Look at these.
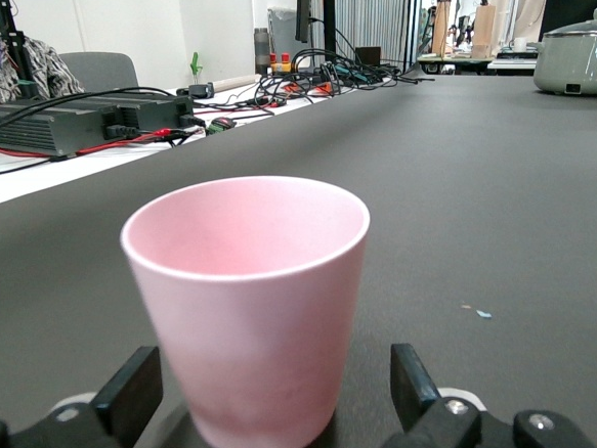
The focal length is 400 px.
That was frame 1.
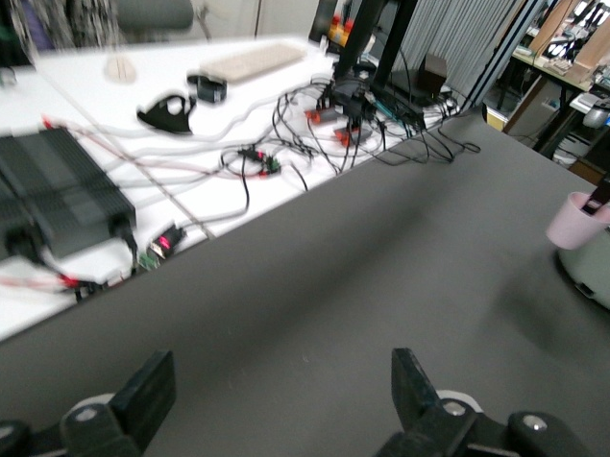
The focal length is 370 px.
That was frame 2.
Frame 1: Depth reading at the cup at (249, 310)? Relative to the camera, the cup at (249, 310) sits at a depth of 9.6 cm.
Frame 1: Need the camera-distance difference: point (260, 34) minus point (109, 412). Subtracting the depth of point (109, 412) from that of point (260, 34) gives 166.7 cm.
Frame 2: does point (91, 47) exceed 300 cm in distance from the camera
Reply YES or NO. NO.
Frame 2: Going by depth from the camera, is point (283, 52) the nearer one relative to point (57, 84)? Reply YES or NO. NO.
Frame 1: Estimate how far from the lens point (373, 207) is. Seen from the camera, point (373, 207) lies at a depth of 34.2 cm.
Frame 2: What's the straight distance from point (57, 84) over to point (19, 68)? Measured in 3D, the distance from point (57, 84) to point (19, 68) is 9.1 cm.
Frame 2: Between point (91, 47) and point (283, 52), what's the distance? The distance from point (91, 47) to point (283, 52) is 63.1 cm.
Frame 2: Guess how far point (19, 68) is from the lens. From the lens, point (19, 68) is about 82.7 cm away.
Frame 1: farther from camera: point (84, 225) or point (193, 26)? Of point (84, 225) and point (193, 26), the more distant from the viewpoint is point (193, 26).
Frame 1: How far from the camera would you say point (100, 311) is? Relative to the camera, point (100, 311) sits at a depth of 21.8 cm.
